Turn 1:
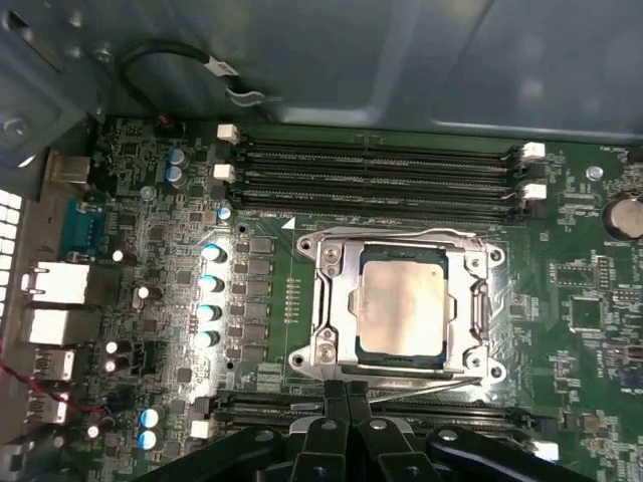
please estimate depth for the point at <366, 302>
approximately 0.186 m
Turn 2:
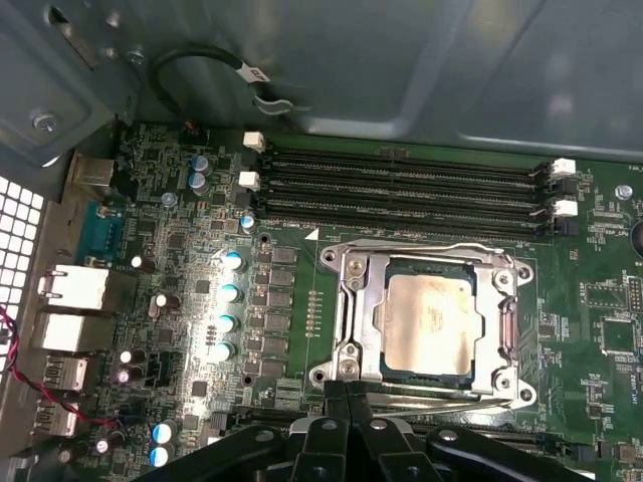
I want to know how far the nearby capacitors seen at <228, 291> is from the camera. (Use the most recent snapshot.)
approximately 0.180 m
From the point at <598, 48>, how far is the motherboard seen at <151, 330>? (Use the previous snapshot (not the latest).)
approximately 0.216 m
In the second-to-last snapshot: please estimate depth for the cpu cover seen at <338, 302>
approximately 0.187 m
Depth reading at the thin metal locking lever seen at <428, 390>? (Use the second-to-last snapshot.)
approximately 0.185 m
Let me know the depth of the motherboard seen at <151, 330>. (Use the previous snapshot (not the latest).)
approximately 0.189 m
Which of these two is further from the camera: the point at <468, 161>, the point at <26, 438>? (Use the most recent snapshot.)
the point at <468, 161>
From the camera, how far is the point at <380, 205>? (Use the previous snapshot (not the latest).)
approximately 0.199 m
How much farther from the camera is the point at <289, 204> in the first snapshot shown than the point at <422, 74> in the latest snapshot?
0.041 m
